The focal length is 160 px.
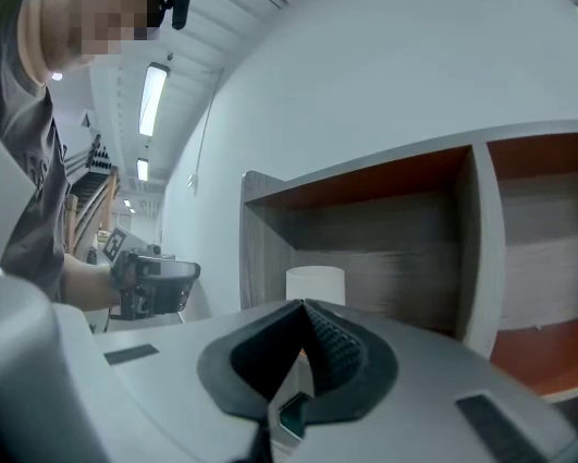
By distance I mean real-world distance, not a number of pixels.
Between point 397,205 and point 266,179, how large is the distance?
24.0 centimetres

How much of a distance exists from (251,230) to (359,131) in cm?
27.7

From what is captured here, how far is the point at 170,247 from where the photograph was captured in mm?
2097

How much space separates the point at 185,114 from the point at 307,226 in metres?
2.652

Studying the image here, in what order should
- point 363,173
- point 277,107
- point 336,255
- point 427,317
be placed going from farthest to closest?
point 277,107, point 336,255, point 427,317, point 363,173

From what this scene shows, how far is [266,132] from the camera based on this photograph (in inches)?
19.38

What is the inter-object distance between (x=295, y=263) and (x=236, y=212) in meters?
0.349

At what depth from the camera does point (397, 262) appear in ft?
0.717

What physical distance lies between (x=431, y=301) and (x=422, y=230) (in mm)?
104

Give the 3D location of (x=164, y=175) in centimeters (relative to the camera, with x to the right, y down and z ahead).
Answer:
(-334.7, -141.6, 372.9)

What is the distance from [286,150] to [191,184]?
1.028 m

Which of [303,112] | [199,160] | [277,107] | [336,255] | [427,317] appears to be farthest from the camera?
[199,160]

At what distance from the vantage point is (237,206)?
598 mm

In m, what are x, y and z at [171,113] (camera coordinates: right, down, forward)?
(-1.694, -1.603, 1.731)

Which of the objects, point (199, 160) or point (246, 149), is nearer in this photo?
point (246, 149)

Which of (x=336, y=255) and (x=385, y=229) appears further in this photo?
(x=336, y=255)

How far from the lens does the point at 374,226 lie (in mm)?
245

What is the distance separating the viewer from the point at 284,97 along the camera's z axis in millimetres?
433

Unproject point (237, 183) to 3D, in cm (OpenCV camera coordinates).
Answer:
(-20.1, -18.4, 61.3)

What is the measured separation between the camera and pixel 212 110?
1104 mm

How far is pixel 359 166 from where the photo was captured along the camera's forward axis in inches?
5.33

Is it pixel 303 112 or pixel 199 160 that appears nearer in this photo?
pixel 303 112

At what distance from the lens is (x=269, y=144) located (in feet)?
1.554
